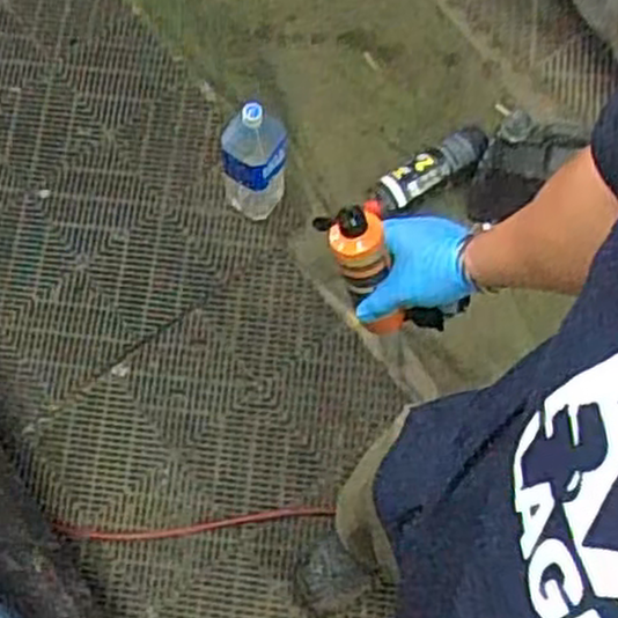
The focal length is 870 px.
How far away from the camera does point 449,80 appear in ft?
6.178

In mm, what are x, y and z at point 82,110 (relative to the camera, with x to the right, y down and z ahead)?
(-477, -418, 1813)

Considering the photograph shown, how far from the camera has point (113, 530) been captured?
1512mm

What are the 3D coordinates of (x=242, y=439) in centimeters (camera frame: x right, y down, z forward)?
(-12.5, 24.4, 160.7)

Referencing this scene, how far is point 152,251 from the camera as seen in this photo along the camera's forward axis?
5.658 ft

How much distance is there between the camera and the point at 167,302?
1.689 metres

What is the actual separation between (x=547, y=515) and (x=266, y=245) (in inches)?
54.93

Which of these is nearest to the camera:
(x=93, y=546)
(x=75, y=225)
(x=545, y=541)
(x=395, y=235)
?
(x=545, y=541)

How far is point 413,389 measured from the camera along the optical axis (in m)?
1.651

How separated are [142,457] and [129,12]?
959mm

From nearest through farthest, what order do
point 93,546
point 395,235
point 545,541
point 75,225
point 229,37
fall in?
point 545,541 → point 395,235 → point 93,546 → point 75,225 → point 229,37

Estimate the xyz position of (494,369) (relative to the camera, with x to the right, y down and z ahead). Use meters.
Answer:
(0.337, 0.115, 1.655)

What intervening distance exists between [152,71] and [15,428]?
2.627ft

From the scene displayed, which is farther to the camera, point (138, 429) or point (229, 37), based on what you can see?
point (229, 37)

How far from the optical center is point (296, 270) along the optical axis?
5.626 feet

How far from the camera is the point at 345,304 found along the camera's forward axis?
169.4 centimetres

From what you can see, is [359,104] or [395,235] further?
[359,104]

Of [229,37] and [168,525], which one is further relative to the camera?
[229,37]

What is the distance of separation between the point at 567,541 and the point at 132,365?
1.373 meters

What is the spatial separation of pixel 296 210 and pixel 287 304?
0.650ft

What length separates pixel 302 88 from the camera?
1855mm

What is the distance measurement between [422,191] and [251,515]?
2.273 feet

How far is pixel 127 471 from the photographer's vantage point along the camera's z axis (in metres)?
1.564
